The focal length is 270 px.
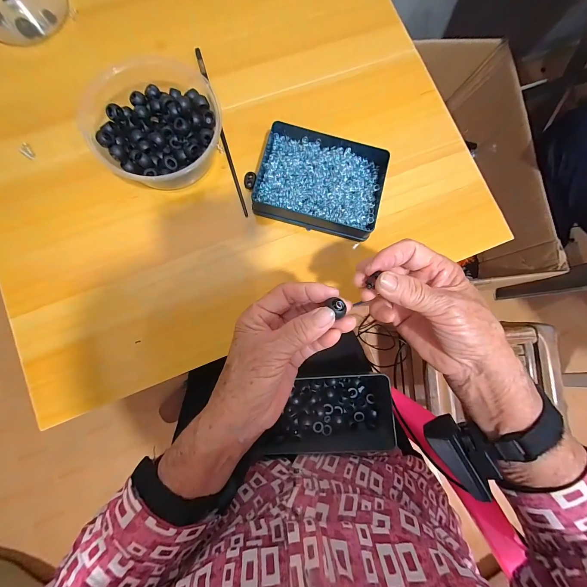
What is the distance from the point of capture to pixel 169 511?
215 millimetres

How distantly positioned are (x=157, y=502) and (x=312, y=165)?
36.9 centimetres

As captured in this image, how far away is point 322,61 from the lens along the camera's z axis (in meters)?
0.38

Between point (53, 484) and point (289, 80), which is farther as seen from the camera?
point (53, 484)

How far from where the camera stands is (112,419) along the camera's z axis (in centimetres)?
72.4

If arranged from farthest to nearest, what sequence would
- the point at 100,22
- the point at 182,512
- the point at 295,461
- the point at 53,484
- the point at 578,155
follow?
the point at 53,484, the point at 578,155, the point at 100,22, the point at 295,461, the point at 182,512

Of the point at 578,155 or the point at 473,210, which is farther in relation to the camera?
the point at 578,155

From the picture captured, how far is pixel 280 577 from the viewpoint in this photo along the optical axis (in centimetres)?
20.0

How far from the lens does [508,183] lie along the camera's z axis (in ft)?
2.07

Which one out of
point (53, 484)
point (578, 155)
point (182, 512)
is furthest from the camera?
point (53, 484)

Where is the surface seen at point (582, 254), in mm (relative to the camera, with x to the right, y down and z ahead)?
(944, -129, 897)

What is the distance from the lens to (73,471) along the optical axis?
685 mm

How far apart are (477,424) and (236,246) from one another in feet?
1.00

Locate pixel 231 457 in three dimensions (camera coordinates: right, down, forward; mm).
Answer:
(-51, 133, 223)

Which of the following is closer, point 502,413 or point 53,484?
point 502,413

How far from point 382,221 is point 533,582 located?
0.36 meters

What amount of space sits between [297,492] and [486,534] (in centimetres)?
23.2

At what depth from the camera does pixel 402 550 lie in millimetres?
215

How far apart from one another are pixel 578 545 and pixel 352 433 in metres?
0.21

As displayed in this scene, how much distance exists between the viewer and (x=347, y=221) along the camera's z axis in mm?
322

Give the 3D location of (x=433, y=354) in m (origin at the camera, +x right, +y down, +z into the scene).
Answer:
(0.120, 0.052, 0.234)

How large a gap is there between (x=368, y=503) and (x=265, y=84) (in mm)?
514

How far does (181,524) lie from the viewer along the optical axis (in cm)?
21.8
